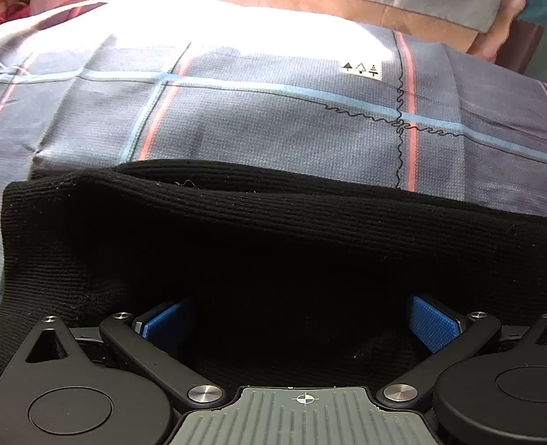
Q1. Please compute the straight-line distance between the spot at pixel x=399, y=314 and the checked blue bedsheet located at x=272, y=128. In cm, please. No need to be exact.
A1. about 12 centimetres

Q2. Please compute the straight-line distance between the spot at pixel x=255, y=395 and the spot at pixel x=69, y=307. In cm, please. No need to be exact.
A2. about 11 centimetres

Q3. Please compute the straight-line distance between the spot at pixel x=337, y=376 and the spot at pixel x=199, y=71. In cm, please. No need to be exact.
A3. about 19 centimetres

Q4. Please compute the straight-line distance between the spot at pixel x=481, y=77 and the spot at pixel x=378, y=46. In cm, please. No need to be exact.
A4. about 9 centimetres

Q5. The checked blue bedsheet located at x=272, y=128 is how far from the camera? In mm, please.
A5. about 182 millimetres

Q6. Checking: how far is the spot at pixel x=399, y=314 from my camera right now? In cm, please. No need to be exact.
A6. about 13 centimetres

